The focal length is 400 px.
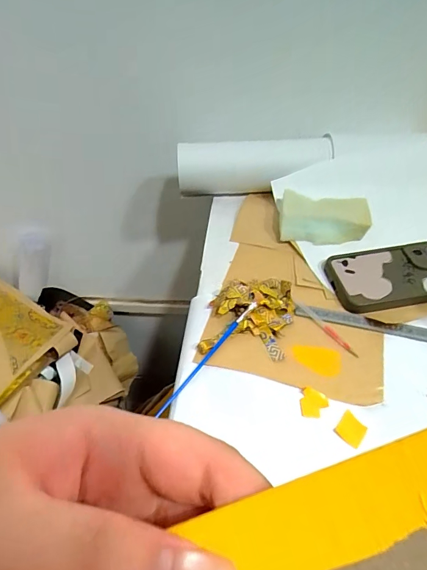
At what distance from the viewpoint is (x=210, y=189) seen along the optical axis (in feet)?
1.824

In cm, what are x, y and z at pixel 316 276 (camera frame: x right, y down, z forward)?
(11.7, -0.9, 45.1)

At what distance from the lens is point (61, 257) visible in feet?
2.626

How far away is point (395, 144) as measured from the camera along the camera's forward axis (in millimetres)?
527

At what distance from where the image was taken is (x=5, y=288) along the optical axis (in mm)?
808

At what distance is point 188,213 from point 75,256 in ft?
0.855

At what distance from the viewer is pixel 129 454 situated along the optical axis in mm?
126

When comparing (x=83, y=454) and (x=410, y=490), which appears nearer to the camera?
(x=410, y=490)

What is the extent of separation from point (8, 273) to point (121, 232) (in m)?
0.250

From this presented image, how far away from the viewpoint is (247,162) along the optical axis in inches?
21.67

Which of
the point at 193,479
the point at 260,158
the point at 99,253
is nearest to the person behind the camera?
the point at 193,479

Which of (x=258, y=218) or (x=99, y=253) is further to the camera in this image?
(x=99, y=253)

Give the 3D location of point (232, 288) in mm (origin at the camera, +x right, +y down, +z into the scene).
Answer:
(19, 3, 402)

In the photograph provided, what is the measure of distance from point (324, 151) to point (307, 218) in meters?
0.115

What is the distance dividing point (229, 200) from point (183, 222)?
17.7 centimetres

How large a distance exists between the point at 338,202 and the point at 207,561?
43.8cm

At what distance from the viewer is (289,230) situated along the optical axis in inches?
18.85

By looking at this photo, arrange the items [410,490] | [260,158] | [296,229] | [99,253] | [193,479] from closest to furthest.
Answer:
[410,490] < [193,479] < [296,229] < [260,158] < [99,253]

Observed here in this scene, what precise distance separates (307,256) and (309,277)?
3.9cm

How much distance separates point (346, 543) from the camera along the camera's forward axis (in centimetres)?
9.5

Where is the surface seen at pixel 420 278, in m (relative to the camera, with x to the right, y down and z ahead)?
(0.222, -0.007, 0.427)

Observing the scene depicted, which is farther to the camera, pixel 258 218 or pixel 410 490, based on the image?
pixel 258 218

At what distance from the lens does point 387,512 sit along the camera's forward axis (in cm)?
9.6
